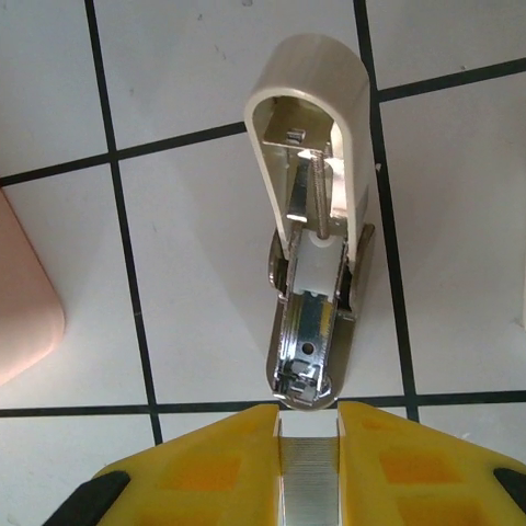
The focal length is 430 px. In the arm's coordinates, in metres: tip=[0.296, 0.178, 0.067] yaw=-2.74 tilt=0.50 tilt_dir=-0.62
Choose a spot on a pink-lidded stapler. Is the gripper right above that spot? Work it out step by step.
Pink-lidded stapler: pixel (6, 312)
Going straight down, the gripper lands at: (350, 366)
Error right in the picture ≈ -0.114 m
Error up in the picture ≈ 0.018 m
Picture right, in the arm's axes = (cos(yaw), sin(yaw)) = (cos(-2.74), sin(-2.74)) = (-0.920, -0.391)
Picture up, in the arm's axes = (-sin(yaw), cos(yaw)) = (0.391, -0.920)
Move = error right × picture right + error up × picture up = -0.114 × (-0.920, -0.391) + 0.018 × (0.391, -0.920) = (0.112, 0.028) m
New position = tip + move = (0.296, 0.178) + (0.112, 0.028) = (0.408, 0.206) m
Distance to move = √(0.112² + 0.028²) = 0.115 m
Lined up (within 0.02 m)? 0.115 ≥ 0.02, so no
